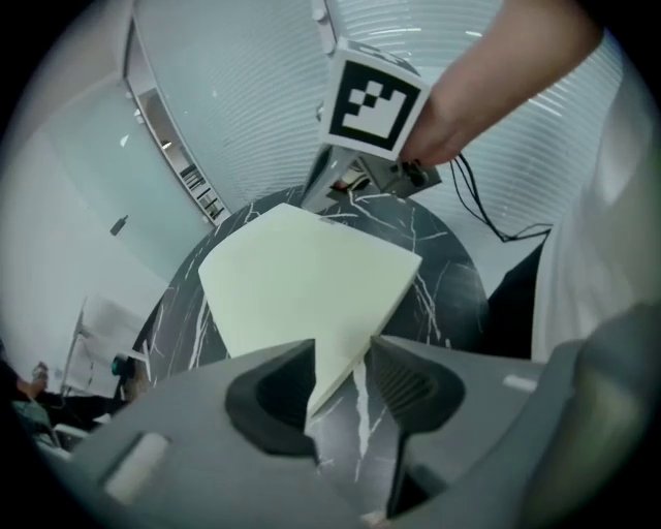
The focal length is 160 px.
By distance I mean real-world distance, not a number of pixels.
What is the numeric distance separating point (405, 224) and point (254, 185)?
747mm

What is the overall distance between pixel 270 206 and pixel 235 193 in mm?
587

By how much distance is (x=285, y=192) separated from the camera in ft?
1.574

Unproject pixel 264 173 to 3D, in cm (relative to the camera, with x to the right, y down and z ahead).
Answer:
(-30.9, -39.2, 58.9)

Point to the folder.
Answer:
[304,284]

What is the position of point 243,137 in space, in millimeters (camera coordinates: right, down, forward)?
(-372, -502, 470)

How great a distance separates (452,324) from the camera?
170 mm

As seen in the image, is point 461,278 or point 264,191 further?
point 264,191

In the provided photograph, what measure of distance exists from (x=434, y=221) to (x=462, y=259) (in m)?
0.098

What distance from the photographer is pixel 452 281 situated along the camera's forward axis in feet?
0.663

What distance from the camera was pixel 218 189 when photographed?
853 mm

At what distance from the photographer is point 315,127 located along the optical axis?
1.189 ft

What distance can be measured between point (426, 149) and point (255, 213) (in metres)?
0.481

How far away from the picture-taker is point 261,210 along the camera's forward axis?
17.84 inches

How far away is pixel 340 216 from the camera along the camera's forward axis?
0.332m

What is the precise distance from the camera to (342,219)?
32.5cm

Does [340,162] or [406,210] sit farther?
[406,210]

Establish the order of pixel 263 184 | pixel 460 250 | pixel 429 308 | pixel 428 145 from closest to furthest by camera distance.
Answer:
1. pixel 428 145
2. pixel 429 308
3. pixel 460 250
4. pixel 263 184
